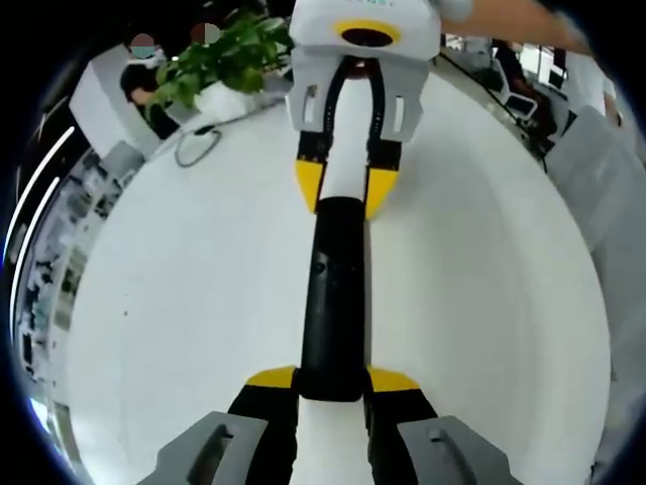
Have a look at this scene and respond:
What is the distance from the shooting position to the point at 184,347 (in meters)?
0.152

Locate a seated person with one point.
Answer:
(141, 76)

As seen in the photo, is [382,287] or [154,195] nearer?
[382,287]

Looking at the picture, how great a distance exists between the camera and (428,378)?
11.1cm

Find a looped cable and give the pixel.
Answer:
(197, 147)

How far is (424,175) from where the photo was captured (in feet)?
0.635

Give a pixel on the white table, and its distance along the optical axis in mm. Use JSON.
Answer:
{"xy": [172, 303], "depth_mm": 179}

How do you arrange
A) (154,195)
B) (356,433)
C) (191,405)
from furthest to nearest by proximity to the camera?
(154,195)
(191,405)
(356,433)

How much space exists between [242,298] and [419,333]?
138mm

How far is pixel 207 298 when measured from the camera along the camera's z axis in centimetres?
17.2

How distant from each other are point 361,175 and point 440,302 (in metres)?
0.146

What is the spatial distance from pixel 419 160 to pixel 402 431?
0.240 m

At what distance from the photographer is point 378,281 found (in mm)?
150

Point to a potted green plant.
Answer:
[227, 56]

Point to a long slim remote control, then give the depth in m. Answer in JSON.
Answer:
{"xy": [335, 293], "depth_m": 0.128}

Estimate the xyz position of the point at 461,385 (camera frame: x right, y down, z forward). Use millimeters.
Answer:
(82, 81, 102)

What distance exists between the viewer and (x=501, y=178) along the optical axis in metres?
0.175

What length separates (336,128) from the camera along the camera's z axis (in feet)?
0.900

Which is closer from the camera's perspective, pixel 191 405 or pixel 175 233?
pixel 191 405

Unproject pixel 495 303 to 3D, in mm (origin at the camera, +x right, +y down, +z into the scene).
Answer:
(117, 32, 122)

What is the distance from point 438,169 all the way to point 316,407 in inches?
9.54

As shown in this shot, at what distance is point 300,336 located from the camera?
0.462 feet
